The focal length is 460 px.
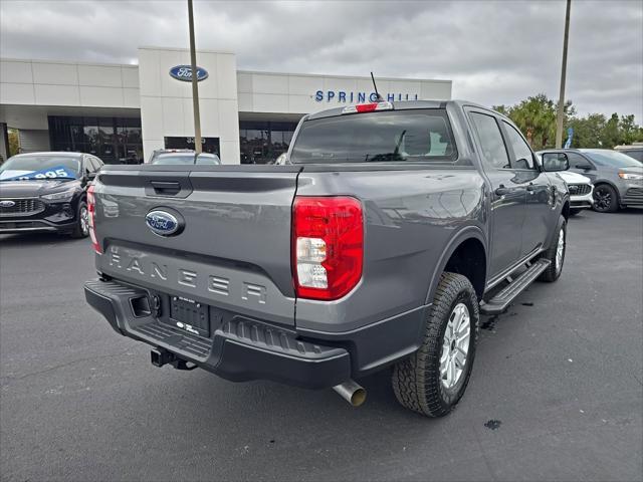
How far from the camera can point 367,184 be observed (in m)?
2.03

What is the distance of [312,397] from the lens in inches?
118

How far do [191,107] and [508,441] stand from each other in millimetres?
25115

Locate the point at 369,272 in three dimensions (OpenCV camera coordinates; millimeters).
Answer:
(206, 136, 1974)

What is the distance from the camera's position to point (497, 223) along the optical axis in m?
3.35

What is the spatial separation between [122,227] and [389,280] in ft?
5.30

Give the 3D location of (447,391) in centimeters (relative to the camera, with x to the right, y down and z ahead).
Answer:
(74, 88, 269)

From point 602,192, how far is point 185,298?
12831 mm

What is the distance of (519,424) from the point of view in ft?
8.67

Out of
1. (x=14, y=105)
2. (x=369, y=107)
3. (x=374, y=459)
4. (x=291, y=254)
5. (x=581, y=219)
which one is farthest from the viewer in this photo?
(x=14, y=105)

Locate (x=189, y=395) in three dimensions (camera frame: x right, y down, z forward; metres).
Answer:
(-0.87, 1.02, 3.03)

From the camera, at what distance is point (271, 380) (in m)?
2.04

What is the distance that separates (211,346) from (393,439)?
45.1 inches

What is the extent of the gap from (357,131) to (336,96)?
24804mm

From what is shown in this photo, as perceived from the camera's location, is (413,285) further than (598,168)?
No

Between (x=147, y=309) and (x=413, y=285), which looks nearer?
(x=413, y=285)

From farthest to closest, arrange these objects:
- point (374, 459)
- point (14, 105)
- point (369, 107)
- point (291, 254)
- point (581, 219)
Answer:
point (14, 105) → point (581, 219) → point (369, 107) → point (374, 459) → point (291, 254)

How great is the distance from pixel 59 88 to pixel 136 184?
25.6 m

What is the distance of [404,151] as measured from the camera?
11.3 feet

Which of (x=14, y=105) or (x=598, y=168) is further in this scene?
(x=14, y=105)

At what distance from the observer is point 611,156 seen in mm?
12281

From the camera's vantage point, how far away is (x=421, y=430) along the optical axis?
2.60 meters

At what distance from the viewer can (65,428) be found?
105 inches
